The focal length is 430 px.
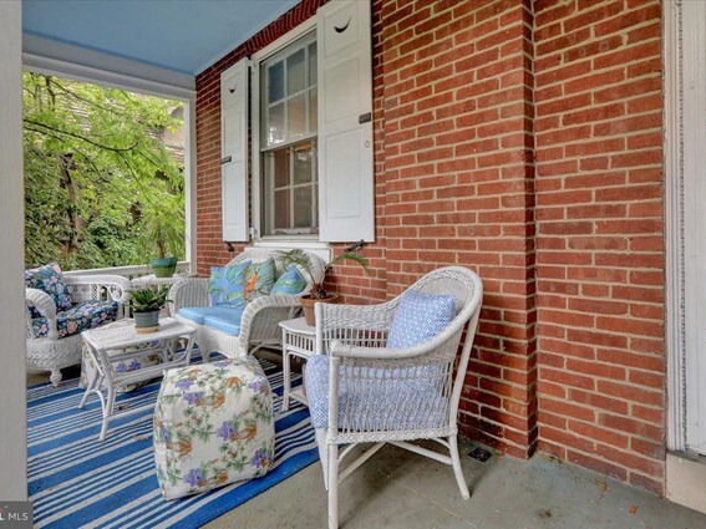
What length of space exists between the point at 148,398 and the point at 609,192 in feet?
9.59

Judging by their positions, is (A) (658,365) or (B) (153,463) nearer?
(A) (658,365)

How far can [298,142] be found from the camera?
372 cm

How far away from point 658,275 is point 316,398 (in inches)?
56.8

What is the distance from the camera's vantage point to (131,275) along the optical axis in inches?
206

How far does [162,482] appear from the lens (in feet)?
5.95

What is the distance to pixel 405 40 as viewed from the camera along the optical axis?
2419mm

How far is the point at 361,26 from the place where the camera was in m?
2.94

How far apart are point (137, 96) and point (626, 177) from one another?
7.04 m

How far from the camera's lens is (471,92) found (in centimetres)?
213

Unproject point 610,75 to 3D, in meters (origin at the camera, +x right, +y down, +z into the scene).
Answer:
(1.08, -0.79, 1.82)

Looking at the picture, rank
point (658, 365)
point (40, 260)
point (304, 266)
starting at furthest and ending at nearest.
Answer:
point (40, 260) > point (304, 266) > point (658, 365)

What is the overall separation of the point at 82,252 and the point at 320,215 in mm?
5534

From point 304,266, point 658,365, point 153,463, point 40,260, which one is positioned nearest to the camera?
point 658,365

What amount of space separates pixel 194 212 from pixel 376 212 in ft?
9.46

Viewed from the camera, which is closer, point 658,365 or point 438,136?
point 658,365

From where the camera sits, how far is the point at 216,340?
9.89 feet

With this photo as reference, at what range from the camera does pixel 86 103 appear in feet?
21.4

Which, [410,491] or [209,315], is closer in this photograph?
[410,491]

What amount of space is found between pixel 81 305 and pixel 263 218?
1.73 meters

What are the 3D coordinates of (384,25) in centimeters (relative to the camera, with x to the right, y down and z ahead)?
(18, -140, 254)

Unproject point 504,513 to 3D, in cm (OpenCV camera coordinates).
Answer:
(60, 98, 170)

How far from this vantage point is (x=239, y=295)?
3.49 meters
